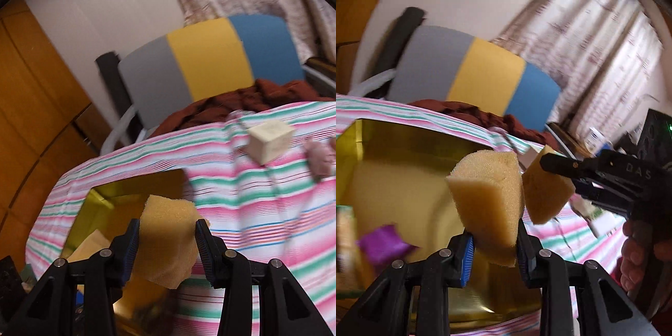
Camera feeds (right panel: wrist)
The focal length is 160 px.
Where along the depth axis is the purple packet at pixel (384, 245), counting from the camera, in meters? ~0.098 meters.
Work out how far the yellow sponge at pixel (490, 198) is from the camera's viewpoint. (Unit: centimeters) ~7.3 centimeters.
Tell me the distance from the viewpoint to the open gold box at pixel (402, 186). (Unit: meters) ~0.199 meters.
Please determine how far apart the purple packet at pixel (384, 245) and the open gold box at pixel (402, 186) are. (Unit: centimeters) ~11.7 centimeters.
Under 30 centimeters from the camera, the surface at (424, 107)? No.
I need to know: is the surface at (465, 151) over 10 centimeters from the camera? Yes.
